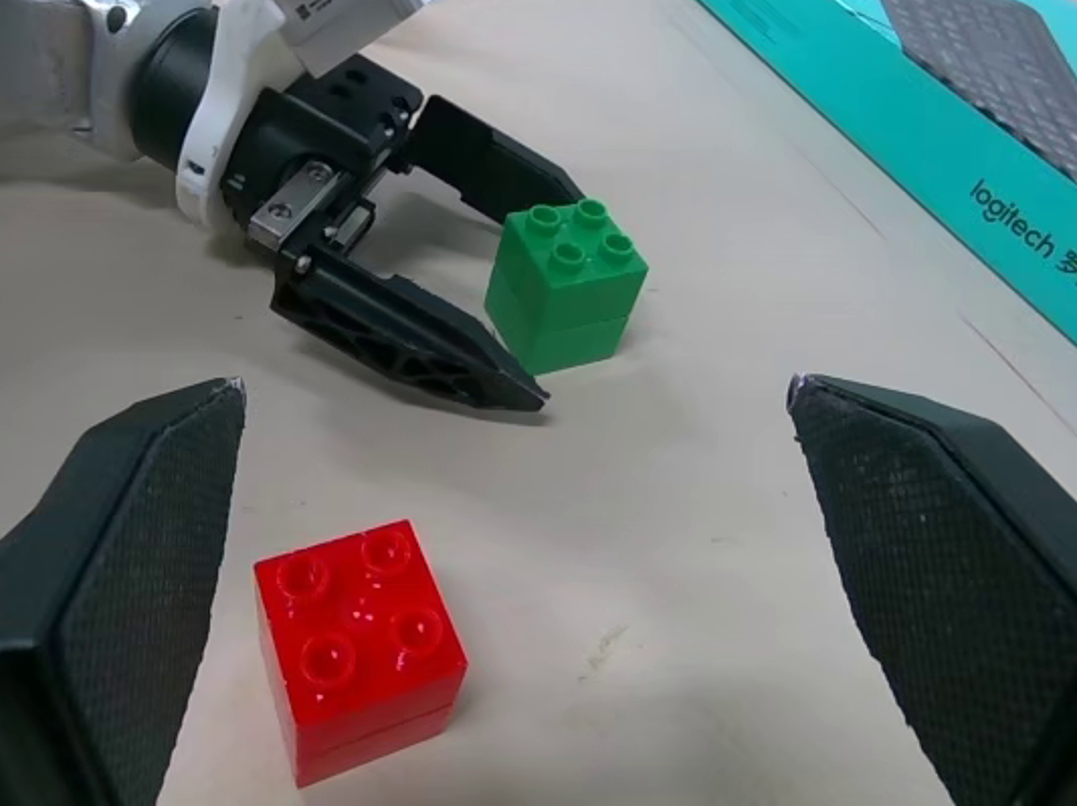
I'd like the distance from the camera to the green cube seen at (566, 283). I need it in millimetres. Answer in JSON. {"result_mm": 201}
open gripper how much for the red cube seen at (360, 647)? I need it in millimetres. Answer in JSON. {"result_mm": 31}
